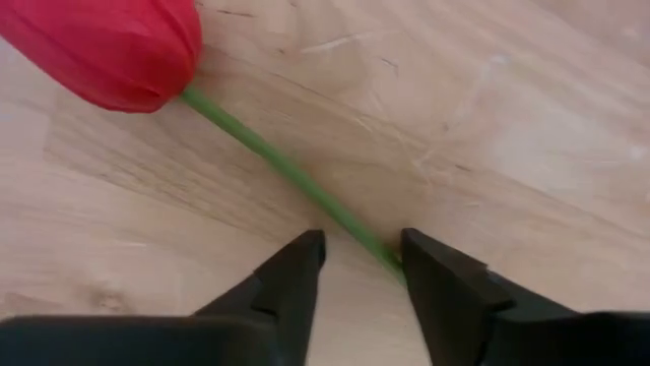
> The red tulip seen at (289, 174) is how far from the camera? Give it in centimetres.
Around 10.3 cm.
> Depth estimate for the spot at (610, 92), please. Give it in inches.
Approximately 4.0 in.
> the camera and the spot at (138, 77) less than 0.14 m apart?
yes
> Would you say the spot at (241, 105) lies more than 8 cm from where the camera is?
yes
